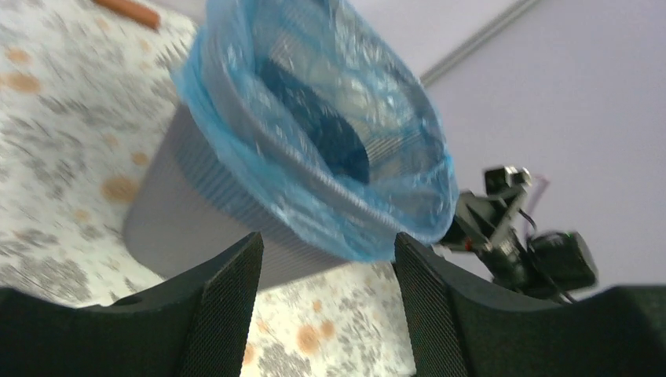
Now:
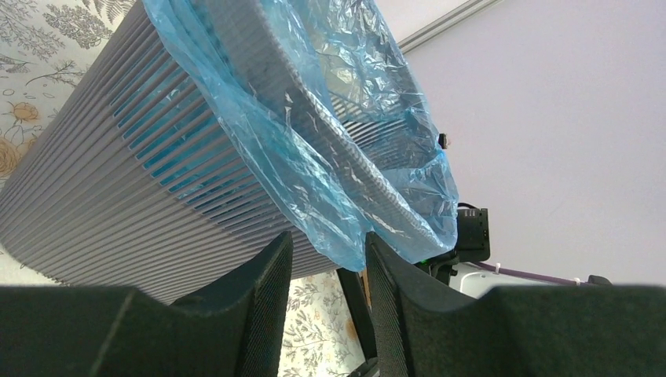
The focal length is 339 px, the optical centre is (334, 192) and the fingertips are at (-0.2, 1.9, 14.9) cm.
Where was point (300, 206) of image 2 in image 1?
[281, 207]
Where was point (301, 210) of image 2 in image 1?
[282, 209]
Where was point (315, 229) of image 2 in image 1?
[298, 225]
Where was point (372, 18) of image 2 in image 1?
[376, 51]
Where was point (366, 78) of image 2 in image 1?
[379, 102]
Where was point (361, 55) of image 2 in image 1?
[372, 83]
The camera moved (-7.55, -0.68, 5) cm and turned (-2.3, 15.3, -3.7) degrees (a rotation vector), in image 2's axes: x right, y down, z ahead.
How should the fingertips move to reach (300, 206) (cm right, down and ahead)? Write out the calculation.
Match in image 1: (281, 207)
Lens distortion: small
Without the rotation = (281, 207) rotated by (2.3, -15.3, 3.7) degrees = (181, 187)
Disparity in x = 181 - 300 = -119 px
Pixels from centre = 181 - 334 = -153 px
Depth = (focal length · move right - pixels from centre · move ahead) / disparity = (339 · (-7.55) - (-153) · 5) / (-119) = (-2559.45 - (-765)) / (-119) = -1794.45 / (-119) = 15.1 cm
Right of the camera = (x - centre x) · depth / focal length = (300 - 334) · 15.1 / 339 = -1.5 cm
Down from the camera = (y - centre y) · depth / focal length = (206 - 192) · 15.1 / 339 = 0.6 cm
Offset = (right, down, depth) - fingertips = (-1.5, 0.6, 15.1) - (-0.2, 1.9, 14.9) = (-1.3, -1.3, 0.2) cm
Between the fingers? maybe
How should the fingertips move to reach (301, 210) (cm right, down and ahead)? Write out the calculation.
Match in image 1: (282, 209)
Lens distortion: small
Without the rotation = (282, 209) rotated by (2.3, -15.3, 3.7) degrees = (182, 189)
Disparity in x = 182 - 301 = -119 px
Pixels from centre = 182 - 334 = -152 px
Depth = (focal length · move right - pixels from centre · move ahead) / disparity = (339 · (-7.55) - (-152) · 5) / (-119) = (-2559.45 - (-760)) / (-119) = -1799.45 / (-119) = 15.1 cm
Right of the camera = (x - centre x) · depth / focal length = (301 - 334) · 15.1 / 339 = -1.5 cm
Down from the camera = (y - centre y) · depth / focal length = (210 - 192) · 15.1 / 339 = 0.8 cm
Offset = (right, down, depth) - fingertips = (-1.5, 0.8, 15.1) - (-0.2, 1.9, 14.9) = (-1.3, -1.1, 0.2) cm
Between the fingers? maybe
